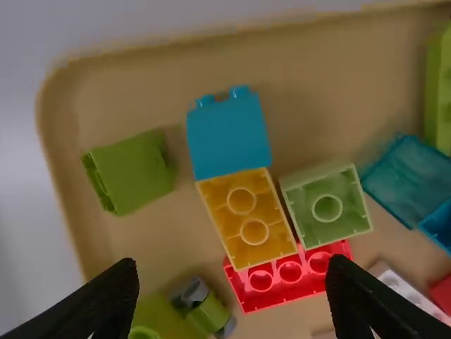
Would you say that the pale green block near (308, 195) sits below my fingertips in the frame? no
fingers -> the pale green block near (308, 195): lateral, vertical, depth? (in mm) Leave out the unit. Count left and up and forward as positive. -36, 6, 41
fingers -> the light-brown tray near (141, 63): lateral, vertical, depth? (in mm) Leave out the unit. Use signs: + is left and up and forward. 47, 61, 81
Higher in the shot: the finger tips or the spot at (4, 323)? the finger tips
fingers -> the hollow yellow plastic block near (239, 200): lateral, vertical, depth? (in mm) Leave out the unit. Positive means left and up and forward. -3, 3, 42
